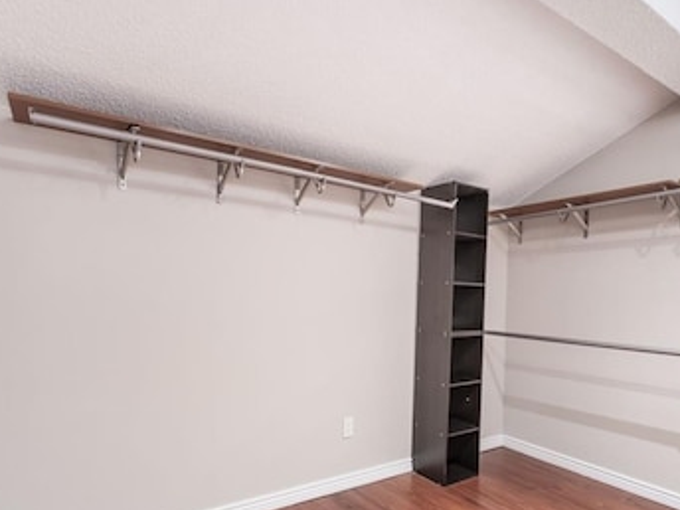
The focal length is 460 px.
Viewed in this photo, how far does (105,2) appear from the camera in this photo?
65.9 inches

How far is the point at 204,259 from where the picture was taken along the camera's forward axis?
2320 millimetres

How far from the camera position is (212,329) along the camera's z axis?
7.64ft

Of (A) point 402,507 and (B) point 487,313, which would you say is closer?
(A) point 402,507

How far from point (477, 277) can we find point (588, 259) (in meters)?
0.75

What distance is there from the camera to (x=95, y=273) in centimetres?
209

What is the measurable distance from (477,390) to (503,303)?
2.63 feet

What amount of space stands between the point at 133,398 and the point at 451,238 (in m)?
1.91

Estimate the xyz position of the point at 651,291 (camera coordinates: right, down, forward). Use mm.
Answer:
(1885, 227, 2580)

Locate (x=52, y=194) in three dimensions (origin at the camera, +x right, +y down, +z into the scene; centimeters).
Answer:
(-116, -23, 202)

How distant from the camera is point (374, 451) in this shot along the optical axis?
284cm

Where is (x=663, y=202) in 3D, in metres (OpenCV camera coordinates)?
(1.92, -0.30, 2.55)

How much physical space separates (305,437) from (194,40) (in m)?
2.02

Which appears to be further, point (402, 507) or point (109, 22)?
point (402, 507)

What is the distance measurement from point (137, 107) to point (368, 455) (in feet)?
7.47

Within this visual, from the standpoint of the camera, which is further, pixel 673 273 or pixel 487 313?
pixel 487 313

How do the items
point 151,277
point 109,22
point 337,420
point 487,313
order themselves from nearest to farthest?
point 109,22
point 151,277
point 337,420
point 487,313

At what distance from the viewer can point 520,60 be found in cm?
213

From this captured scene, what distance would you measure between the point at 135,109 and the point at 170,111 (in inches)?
5.6

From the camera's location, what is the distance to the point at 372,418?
2830 mm

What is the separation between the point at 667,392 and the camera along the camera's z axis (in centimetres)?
246

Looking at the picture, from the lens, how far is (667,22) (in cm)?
169

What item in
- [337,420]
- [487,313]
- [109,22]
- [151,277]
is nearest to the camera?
[109,22]
